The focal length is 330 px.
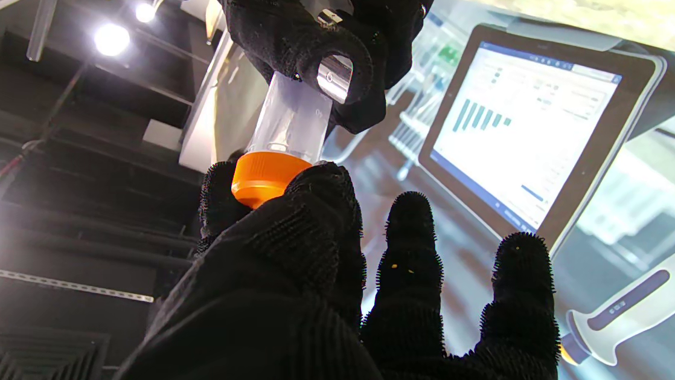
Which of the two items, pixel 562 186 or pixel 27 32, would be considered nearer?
pixel 562 186

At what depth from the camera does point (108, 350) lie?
1748 mm

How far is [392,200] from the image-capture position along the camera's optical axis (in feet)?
2.85

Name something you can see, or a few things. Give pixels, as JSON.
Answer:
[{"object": "orange cap", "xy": [264, 175]}, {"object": "clear test tube", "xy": [293, 119]}]

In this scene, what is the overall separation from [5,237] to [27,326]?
28.37 inches

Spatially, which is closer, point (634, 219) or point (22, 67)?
point (634, 219)

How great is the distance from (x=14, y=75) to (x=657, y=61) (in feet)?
15.61

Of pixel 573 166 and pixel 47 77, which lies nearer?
pixel 573 166

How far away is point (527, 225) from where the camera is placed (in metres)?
0.61

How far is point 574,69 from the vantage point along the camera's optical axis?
0.65m

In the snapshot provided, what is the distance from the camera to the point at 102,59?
3.62 m

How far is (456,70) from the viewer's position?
33.75 inches

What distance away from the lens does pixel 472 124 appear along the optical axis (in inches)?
30.41

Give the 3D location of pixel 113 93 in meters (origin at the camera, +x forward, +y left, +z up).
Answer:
(3.563, 2.514, 1.084)

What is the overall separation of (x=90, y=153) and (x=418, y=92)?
3.09 m

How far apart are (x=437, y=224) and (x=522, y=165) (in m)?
0.20

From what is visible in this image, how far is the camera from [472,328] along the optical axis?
2.010ft

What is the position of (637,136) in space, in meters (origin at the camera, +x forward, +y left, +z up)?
(0.540, -0.471, 0.083)
